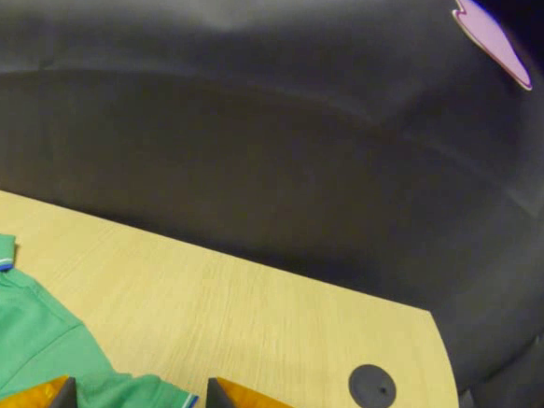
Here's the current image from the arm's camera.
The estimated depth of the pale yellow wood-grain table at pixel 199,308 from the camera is 21.3 centimeters.
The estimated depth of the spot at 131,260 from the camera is 23.9 centimeters.
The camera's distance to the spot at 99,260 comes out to 22.2 centimeters.
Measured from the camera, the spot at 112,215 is 30.5 centimeters away.
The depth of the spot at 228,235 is 32.0 centimeters.
